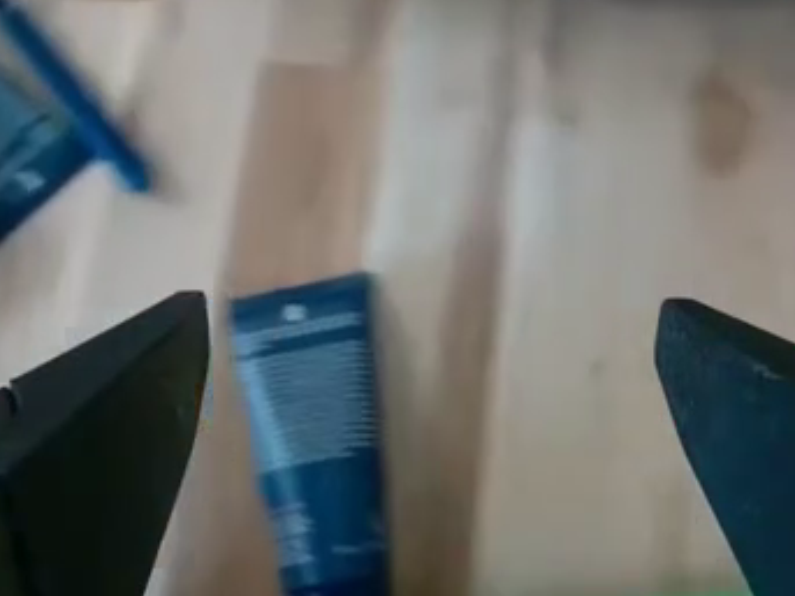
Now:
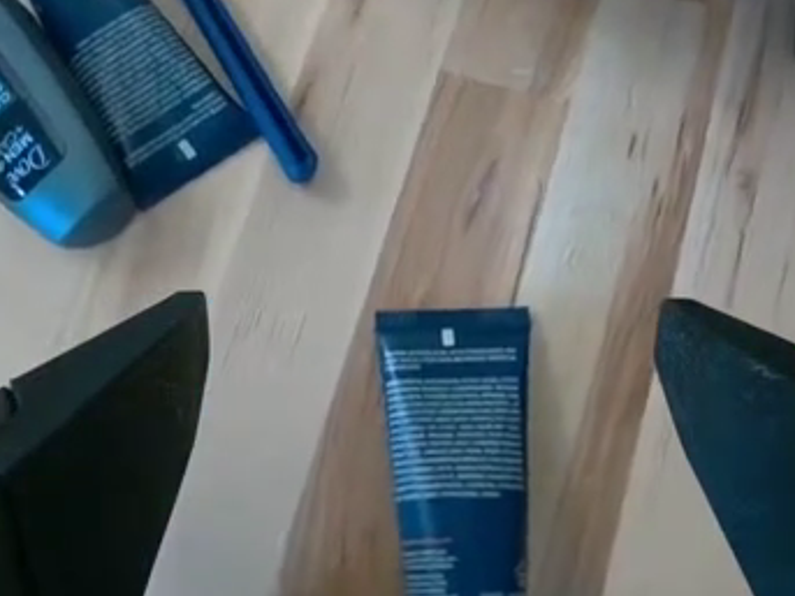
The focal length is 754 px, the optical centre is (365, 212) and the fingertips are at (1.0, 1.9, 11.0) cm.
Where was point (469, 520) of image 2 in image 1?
[326, 481]
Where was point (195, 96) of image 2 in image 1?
[26, 129]
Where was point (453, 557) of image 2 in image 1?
[308, 520]
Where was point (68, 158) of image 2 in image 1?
out of view
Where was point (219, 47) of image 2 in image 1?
[47, 78]
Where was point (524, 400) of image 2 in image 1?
[371, 359]
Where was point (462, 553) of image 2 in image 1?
[319, 514]
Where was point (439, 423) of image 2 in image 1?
[290, 394]
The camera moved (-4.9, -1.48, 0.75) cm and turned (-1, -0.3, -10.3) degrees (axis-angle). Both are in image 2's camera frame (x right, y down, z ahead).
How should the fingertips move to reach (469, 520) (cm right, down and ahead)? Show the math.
In image 1: (326, 481)
Lens distortion: small
Corrected for the turn = (326, 481) rotated by (1, 0.3, 10.3) degrees = (284, 455)
Parallax in x = 284 - 469 = -185 px
Pixels from centre = 284 - 365 = -81 px
Depth = (focal length * move right - pixels from centre * move ahead) / parallax = (754 * (-4.9) - (-81) * 0.75) / (-185) = (-3694.6 - (-60.75)) / (-185) = -3633.85 / (-185) = 19.6 cm
Right of the camera = (x - centre x) * depth / focal length = (469 - 365) * 19.6 / 754 = 2.7 cm
Down from the camera = (y - centre y) * depth / focal length = (520 - 212) * 19.6 / 754 = 8.0 cm
Offset = (right, down, depth) - fingertips = (2.7, 8.0, 19.6) - (1.0, 1.9, 11.0) = (1.7, 6.1, 8.6) cm
Would closing now pinch that exact spot? no
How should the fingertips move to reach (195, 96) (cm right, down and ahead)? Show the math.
In image 1: (26, 129)
Lens distortion: small
Corrected for the turn = (26, 129) rotated by (1, 0.3, 10.3) degrees = (51, 57)
Parallax in x = 51 - 195 = -144 px
Pixels from centre = 51 - 365 = -314 px
Depth = (focal length * move right - pixels from centre * move ahead) / parallax = (754 * (-4.9) - (-314) * 0.75) / (-144) = (-3694.6 - (-235.5)) / (-144) = -3459.1 / (-144) = 24.0 cm
Right of the camera = (x - centre x) * depth / focal length = (195 - 365) * 24.0 / 754 = -5.4 cm
Down from the camera = (y - centre y) * depth / focal length = (96 - 212) * 24.0 / 754 = -3.7 cm
Offset = (right, down, depth) - fingertips = (-5.4, -3.7, 24.0) - (1.0, 1.9, 11.0) = (-6.4, -5.6, 13.0) cm
Would closing now pinch that exact spot? no
